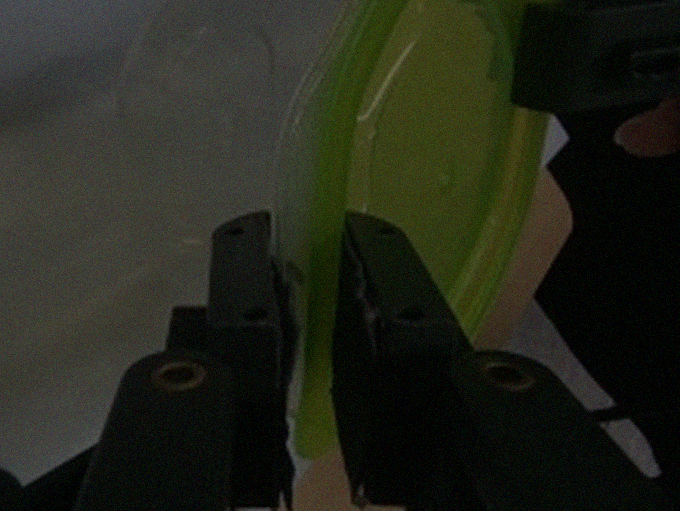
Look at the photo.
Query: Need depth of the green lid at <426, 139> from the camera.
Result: 0.160 m
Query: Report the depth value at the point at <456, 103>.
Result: 0.166 m
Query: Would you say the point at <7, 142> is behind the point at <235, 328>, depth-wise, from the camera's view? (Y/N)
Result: Y
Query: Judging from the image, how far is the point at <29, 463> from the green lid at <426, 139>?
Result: 0.131 m
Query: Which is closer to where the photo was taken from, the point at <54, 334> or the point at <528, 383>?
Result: the point at <528, 383>
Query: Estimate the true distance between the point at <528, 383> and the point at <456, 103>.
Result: 0.107 m
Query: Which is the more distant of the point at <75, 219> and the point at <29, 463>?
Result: the point at <75, 219>
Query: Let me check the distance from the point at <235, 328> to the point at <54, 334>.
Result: 0.130 m
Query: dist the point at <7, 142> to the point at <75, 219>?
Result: 0.032 m
